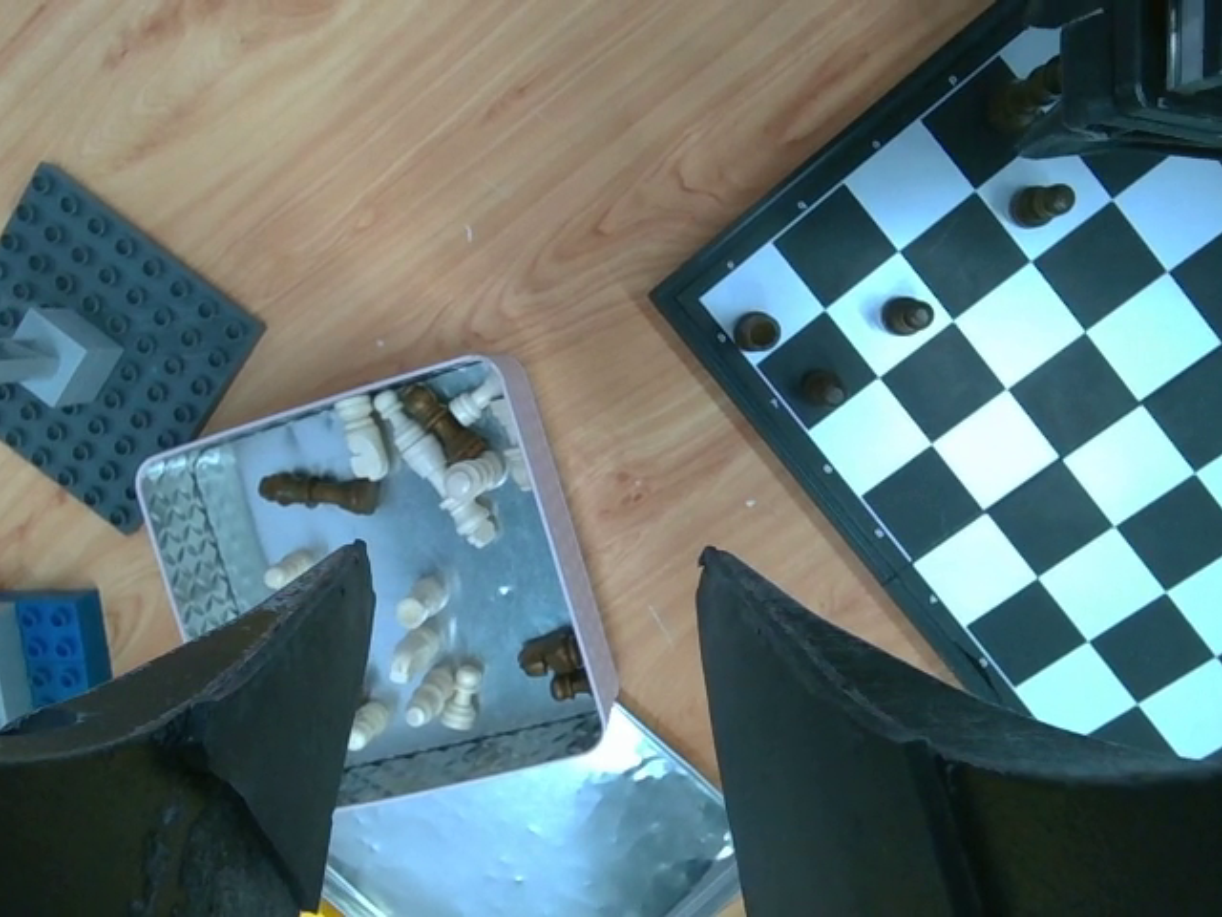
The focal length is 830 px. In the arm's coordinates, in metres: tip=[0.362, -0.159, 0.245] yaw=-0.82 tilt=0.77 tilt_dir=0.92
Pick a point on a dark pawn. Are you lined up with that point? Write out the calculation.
Dark pawn: pixel (1041, 201)
Where the gripper would land if lowered straight down: (615, 436)
Offset right in the image ≈ 0.155 m
Offset up in the image ≈ 0.096 m
Image right, in the arm's axes = (cos(yaw), sin(yaw)) = (cos(-0.82), sin(-0.82)) = (0.682, -0.731)
Image up, in the arm's axes = (-sin(yaw), cos(yaw)) = (0.731, 0.682)
Move = offset right · image right + offset up · image up = 0.155 · (0.682, -0.731) + 0.096 · (0.731, 0.682) = (0.176, -0.048) m
Target = tip + move = (0.362, -0.159) + (0.176, -0.048) = (0.538, -0.207) m
Length of the move = √(0.176² + (-0.048)²) = 0.182 m
Lined up (within 0.02 m)? 0.182 ≥ 0.02, so no
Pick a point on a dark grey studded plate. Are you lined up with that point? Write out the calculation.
Dark grey studded plate: pixel (73, 258)
Where the gripper would land if lowered straight down: (615, 436)
Offset right in the image ≈ -0.252 m
Offset up in the image ≈ 0.077 m
Image right, in the arm's axes = (cos(yaw), sin(yaw)) = (cos(-0.82), sin(-0.82)) = (0.682, -0.731)
Image up, in the arm's axes = (-sin(yaw), cos(yaw)) = (0.731, 0.682)
Move = offset right · image right + offset up · image up = -0.252 · (0.682, -0.731) + 0.077 · (0.731, 0.682) = (-0.116, 0.237) m
Target = tip + move = (0.362, -0.159) + (-0.116, 0.237) = (0.246, 0.078) m
Length of the move = √((-0.116)² + 0.237²) = 0.264 m
Lined up (within 0.02 m)? 0.264 ≥ 0.02, so no
